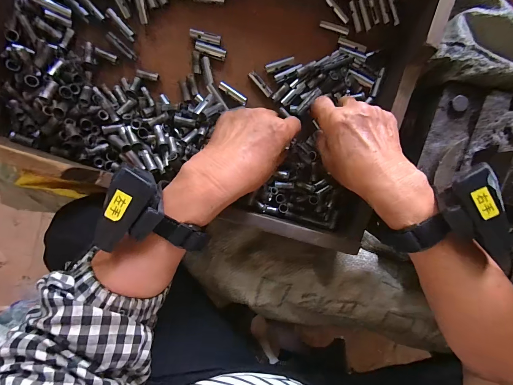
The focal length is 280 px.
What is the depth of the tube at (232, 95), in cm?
33.8
